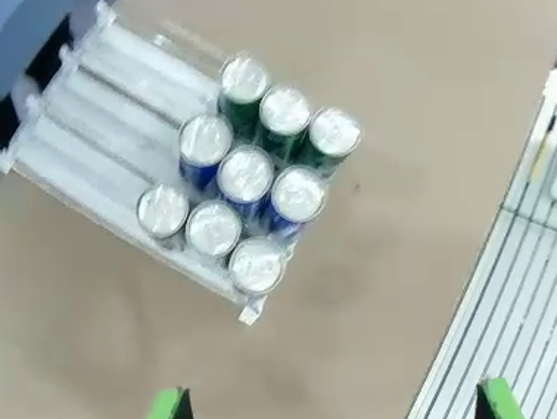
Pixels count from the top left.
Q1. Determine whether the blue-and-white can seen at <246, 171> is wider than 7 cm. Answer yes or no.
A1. no

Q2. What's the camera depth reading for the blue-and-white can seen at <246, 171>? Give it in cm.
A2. 49.4 cm

